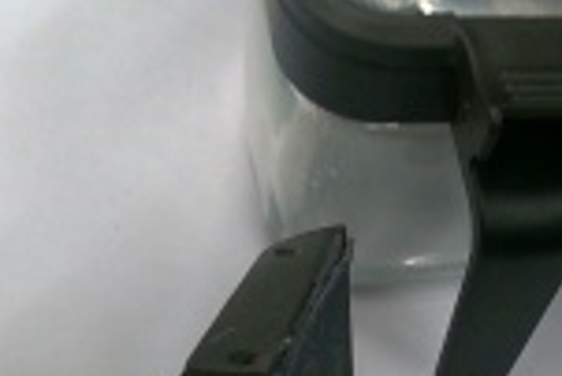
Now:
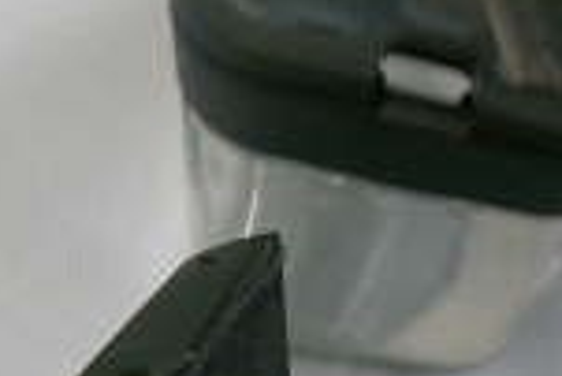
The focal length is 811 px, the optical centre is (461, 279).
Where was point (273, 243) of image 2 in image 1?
on the gripper
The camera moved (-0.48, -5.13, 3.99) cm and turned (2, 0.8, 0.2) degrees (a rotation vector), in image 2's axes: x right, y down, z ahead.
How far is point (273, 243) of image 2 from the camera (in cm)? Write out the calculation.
In image 1: it moves with the camera, so can't triangulate
Depth ~ 10.4 cm
